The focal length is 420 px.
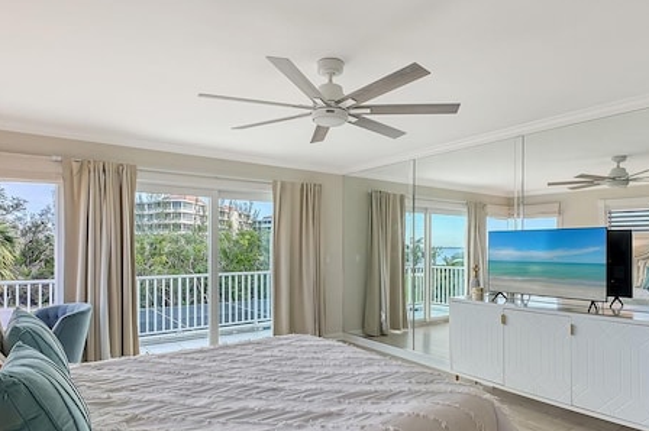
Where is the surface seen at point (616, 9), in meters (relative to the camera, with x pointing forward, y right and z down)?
(2.12, 1.42, -1.00)

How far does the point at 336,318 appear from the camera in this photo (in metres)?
6.09

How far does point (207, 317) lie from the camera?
5276 millimetres

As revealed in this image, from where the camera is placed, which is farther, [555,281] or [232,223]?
[232,223]

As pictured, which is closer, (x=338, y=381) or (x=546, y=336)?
(x=338, y=381)

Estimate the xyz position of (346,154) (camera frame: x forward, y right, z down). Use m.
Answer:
(5.32, 0.28, -0.75)

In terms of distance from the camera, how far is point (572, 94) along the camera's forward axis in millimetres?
3203

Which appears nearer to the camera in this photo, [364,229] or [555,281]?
[555,281]

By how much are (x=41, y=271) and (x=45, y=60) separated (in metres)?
2.43

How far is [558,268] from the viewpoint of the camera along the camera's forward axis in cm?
344

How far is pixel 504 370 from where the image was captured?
3.60 meters

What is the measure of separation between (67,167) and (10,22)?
2264mm

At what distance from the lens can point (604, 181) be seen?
11.1ft

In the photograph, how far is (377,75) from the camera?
9.54 feet

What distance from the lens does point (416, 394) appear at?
1.80 m

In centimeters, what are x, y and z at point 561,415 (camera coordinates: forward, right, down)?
(331, 191, 162)

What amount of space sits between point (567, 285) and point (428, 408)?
234cm

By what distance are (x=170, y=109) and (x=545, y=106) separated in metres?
3.10

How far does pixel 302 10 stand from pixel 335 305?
4.59m

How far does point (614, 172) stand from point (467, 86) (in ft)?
4.63

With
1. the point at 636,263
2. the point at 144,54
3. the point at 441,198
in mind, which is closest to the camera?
the point at 144,54

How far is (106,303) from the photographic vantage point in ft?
13.9

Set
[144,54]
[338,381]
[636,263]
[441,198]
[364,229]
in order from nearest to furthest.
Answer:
[338,381]
[144,54]
[636,263]
[441,198]
[364,229]
